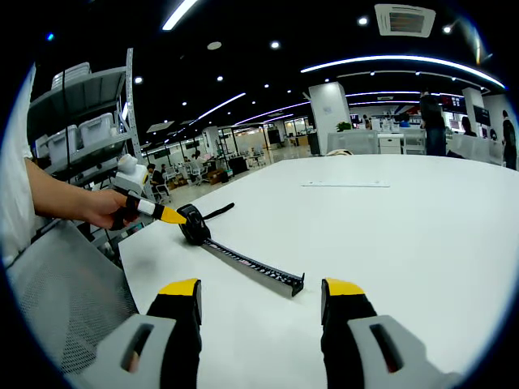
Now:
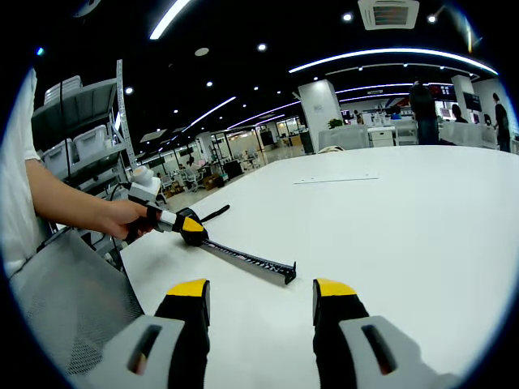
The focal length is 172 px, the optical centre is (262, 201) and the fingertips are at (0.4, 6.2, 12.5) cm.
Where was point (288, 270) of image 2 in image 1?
[295, 280]
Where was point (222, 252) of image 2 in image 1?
[225, 254]
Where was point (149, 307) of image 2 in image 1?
[143, 305]
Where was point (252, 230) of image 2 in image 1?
[257, 232]
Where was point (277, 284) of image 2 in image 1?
[284, 295]
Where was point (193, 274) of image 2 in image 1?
[192, 274]
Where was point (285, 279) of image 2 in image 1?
[292, 291]
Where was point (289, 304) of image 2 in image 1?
[296, 316]
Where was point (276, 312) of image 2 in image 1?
[281, 324]
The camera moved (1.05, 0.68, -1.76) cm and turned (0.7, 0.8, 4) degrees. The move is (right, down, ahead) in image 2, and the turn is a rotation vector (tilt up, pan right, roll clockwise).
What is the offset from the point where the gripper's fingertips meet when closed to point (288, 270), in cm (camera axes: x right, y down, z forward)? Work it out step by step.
Same point in image 1: (295, 280)
Lens distortion: too large to triangulate
Estimated depth ≈ 20.9 cm
Right of the camera ≈ 3.4 cm
Down from the camera ≈ 9.0 cm
From the fingertips = (right, down, depth) - fingertips = (3.4, 9.0, 20.9) - (0.4, 6.2, 12.5) = (3.0, 2.8, 8.4) cm
Would closing now pinch that exact spot? no
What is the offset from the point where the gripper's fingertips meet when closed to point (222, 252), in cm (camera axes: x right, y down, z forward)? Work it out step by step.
Same point in image 1: (225, 254)
Lens distortion: small
With the camera's turn undone = (225, 254) rotated by (-0.7, -0.8, -4) degrees = (226, 259)
Disparity in y = 259 - 252 = 7 px, too small to triangulate
Estimated depth ≈ 30.9 cm
Right of the camera ≈ -7.4 cm
Down from the camera ≈ 9.7 cm
From the fingertips = (right, down, depth) - fingertips = (-7.4, 9.7, 30.9) - (0.4, 6.2, 12.5) = (-7.8, 3.5, 18.4) cm
Would closing now pinch that exact spot? no
